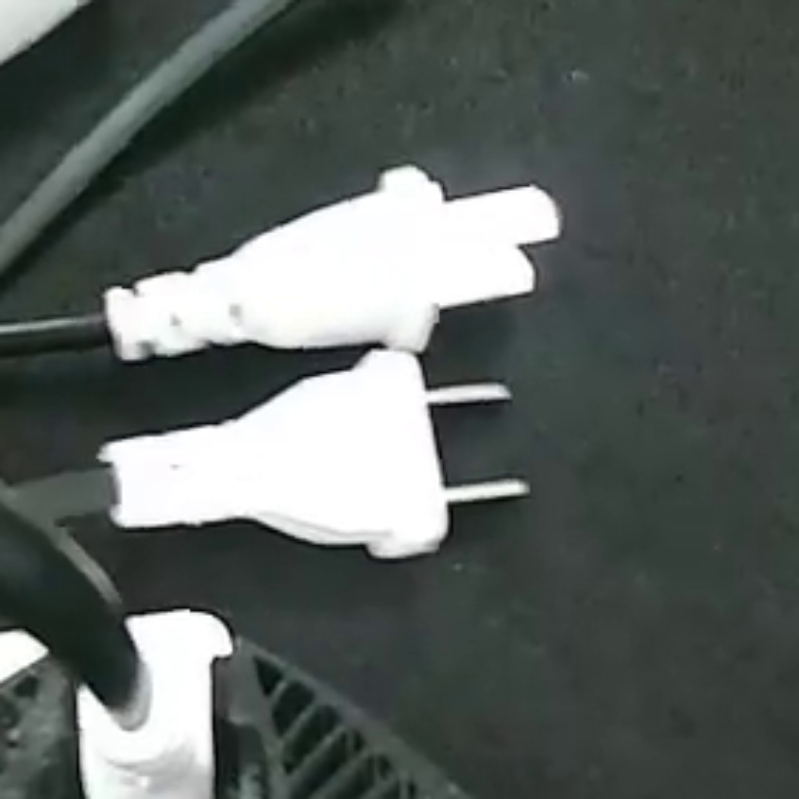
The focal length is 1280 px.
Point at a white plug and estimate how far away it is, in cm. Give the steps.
Position in the image: (366, 267)
Edge pixels: (197, 350), (551, 198)
Apparent size = √((551 - 197)² + (350 - 198)²) = 385 px
Actual size ≈ 4.5 cm
Depth = focal length · actual size / apparent size = 1280 · 4.5 / 385 = 15.0 cm
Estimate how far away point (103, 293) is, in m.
0.153
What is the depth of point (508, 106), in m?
0.163
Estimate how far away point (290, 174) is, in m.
0.158
